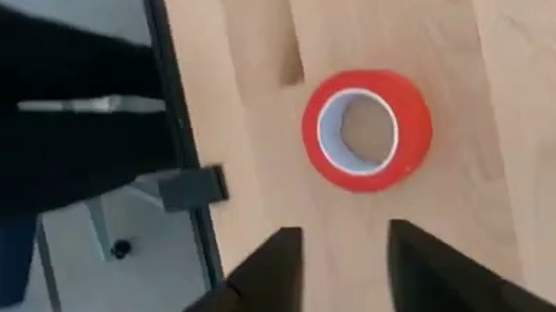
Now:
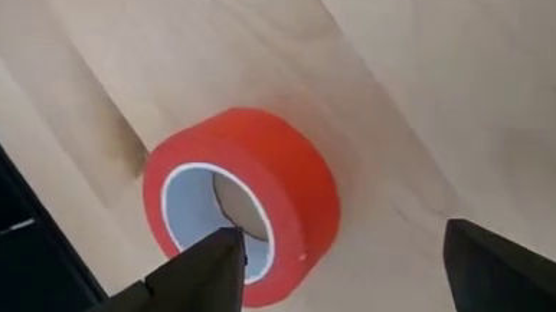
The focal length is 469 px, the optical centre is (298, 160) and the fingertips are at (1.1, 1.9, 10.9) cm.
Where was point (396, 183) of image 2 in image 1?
[470, 151]
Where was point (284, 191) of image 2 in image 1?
[414, 127]
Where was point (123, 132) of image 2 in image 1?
[289, 57]
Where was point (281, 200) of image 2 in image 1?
[410, 131]
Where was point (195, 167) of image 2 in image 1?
[362, 94]
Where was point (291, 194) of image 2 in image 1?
[416, 131]
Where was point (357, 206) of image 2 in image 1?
[441, 156]
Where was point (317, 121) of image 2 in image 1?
[439, 97]
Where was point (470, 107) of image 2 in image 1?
[535, 125]
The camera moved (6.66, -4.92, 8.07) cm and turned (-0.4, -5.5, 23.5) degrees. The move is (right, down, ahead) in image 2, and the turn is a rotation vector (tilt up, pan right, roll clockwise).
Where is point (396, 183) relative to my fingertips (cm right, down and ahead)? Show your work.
Same point in image 1: (470, 151)
Lens distortion: small
Without the rotation = (470, 151) rotated by (0.4, 5.5, -23.5) degrees = (502, 67)
Disparity in y = 67 - 183 = -116 px
Pixels from centre = 67 - 160 = -93 px
Depth = (focal length * move down - pixels from centre * move ahead) / disparity = (469 * (-4.92) - (-93) * 8.07) / (-116) = (-2307.48 - (-750.51)) / (-116) = -1556.97 / (-116) = 13.4 cm
Right of the camera = (x - centre x) * depth / focal length = (396 - 298) * 13.4 / 469 = 2.8 cm
Down from the camera = (y - centre y) * depth / focal length = (183 - 160) * 13.4 / 469 = 0.7 cm
Offset = (right, down, depth) - fingertips = (2.8, 0.7, 13.4) - (1.1, 1.9, 10.9) = (1.7, -1.2, 2.5) cm
Would the fingertips close on that exact spot? no
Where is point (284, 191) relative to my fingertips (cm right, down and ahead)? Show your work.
Same point in image 1: (414, 127)
Lens distortion: small
Without the rotation = (414, 127) rotated by (0.4, 5.5, -23.5) degrees = (438, 69)
Disparity in x = 438 - 284 = 154 px
Pixels from centre = 438 - 298 = 140 px
Depth = (focal length * move right - pixels from centre * move ahead) / disparity = (469 * 6.66 - 140 * 8.07) / 154 = (3123.54 - 1129.8) / 154 = 1993.74 / 154 = 12.9 cm
Right of the camera = (x - centre x) * depth / focal length = (284 - 298) * 12.9 / 469 = -0.4 cm
Down from the camera = (y - centre y) * depth / focal length = (191 - 160) * 12.9 / 469 = 0.9 cm
Offset = (right, down, depth) - fingertips = (-0.4, 0.9, 12.9) - (1.1, 1.9, 10.9) = (-1.5, -1.0, 2.0) cm
Would the fingertips close on that exact spot? no
